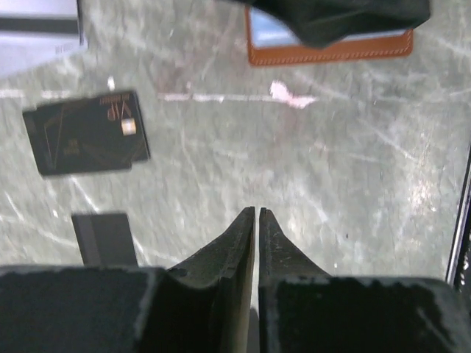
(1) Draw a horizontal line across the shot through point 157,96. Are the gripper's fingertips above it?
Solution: no
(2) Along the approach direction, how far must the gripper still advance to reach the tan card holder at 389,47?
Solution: 10.8 centimeters
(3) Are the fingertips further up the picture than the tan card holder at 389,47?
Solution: no
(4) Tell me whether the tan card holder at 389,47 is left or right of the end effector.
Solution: right
